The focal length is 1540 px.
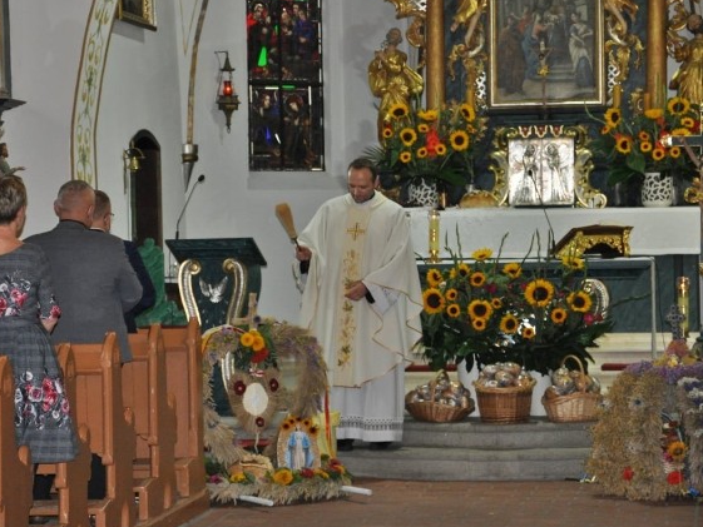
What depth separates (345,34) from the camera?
18.4 meters

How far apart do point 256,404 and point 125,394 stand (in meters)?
1.29

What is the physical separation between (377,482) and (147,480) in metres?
2.23

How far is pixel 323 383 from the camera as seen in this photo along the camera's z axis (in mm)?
9669

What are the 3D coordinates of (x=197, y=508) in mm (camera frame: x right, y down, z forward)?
(-892, 1422, 8915)

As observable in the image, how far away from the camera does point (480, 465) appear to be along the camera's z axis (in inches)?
395

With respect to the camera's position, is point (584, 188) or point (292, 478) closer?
point (292, 478)

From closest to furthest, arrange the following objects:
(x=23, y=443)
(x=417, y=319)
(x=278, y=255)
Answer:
(x=23, y=443), (x=417, y=319), (x=278, y=255)

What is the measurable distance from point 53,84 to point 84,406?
628 centimetres

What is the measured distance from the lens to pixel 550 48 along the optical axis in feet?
57.1

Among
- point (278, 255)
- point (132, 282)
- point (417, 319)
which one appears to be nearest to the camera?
point (132, 282)

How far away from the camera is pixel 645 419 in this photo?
29.2 feet

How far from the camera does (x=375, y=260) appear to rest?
1069cm

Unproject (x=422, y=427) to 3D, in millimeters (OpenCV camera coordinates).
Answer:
(490, 1125, 10537)

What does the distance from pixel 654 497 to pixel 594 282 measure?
431 cm

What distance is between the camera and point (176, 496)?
8715mm

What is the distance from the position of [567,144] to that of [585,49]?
129 centimetres

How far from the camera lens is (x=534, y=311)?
35.0 feet

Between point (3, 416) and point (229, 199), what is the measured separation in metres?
11.8

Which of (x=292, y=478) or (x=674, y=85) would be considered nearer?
(x=292, y=478)

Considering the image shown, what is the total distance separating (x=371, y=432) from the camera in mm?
10433

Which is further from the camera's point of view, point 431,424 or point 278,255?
point 278,255

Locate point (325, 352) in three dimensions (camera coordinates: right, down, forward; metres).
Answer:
(-0.18, 0.62, 10.70)
